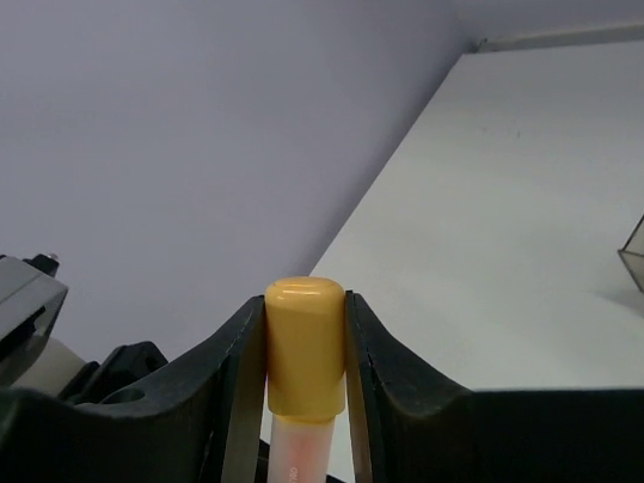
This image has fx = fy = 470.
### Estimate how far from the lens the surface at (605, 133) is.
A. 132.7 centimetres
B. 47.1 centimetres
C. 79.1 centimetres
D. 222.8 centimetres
B.

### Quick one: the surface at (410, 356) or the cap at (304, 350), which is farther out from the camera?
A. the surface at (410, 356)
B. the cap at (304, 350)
B.

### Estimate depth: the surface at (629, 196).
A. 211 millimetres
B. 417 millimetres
B.

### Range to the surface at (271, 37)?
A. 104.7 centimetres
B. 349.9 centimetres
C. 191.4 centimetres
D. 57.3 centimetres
D.

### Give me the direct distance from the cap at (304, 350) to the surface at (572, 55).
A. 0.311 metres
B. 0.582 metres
B.

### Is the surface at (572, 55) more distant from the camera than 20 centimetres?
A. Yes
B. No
A.

